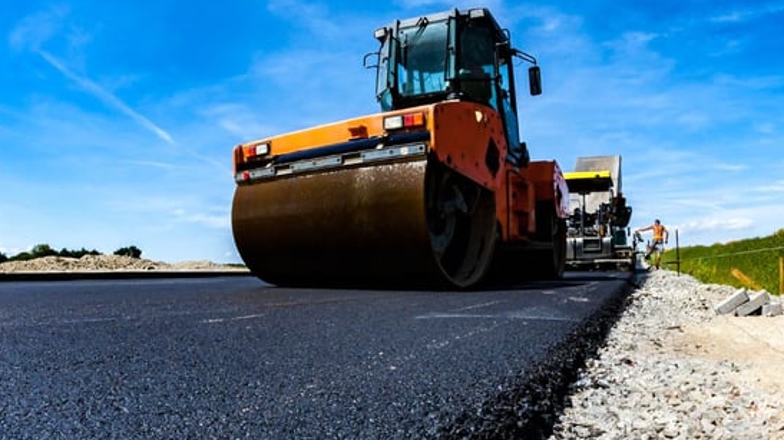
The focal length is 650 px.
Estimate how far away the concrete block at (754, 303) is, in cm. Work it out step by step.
Opposite edges: (737, 316), (767, 292)
Actual size: about 32.6 cm
Size in pixels = sqrt((767 - 737)^2 + (316 - 292)^2) = 38 px
Distance from the camera = focal length * actual size / size in pixels = 650 * 32.6 / 38 = 557.6 cm
